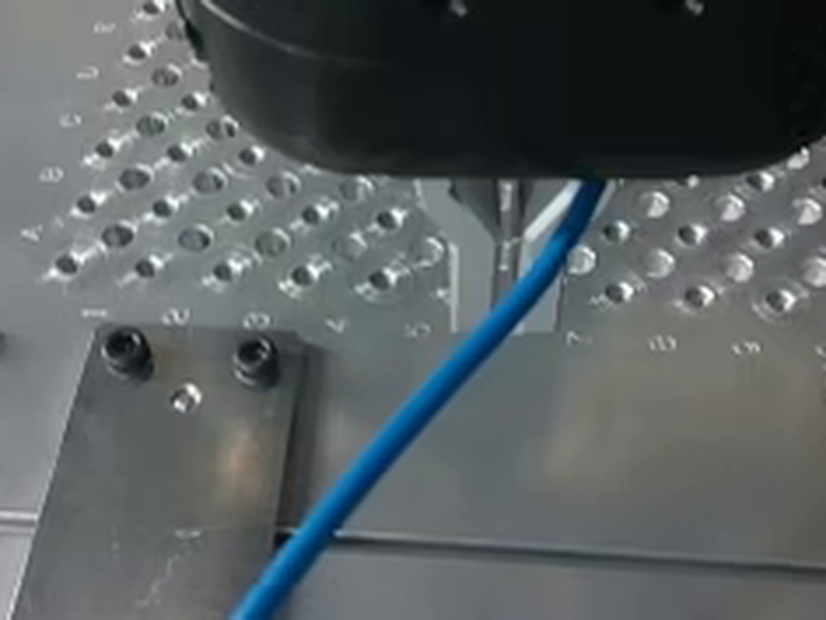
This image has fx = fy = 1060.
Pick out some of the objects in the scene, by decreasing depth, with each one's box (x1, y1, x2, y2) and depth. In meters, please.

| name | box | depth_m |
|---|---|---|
| black bolt | [102, 326, 150, 378] | 0.250 |
| black bolt | [234, 336, 280, 389] | 0.245 |

